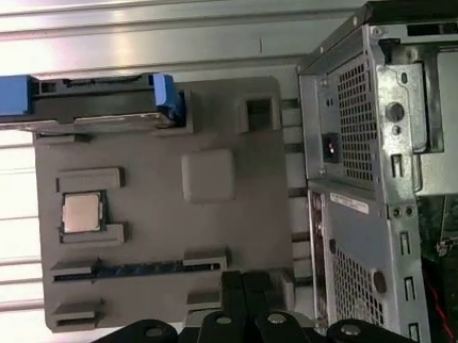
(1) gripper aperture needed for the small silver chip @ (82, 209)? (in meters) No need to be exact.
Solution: Something like 0.03 meters.
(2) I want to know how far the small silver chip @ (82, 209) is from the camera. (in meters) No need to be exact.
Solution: 0.36 meters or so.
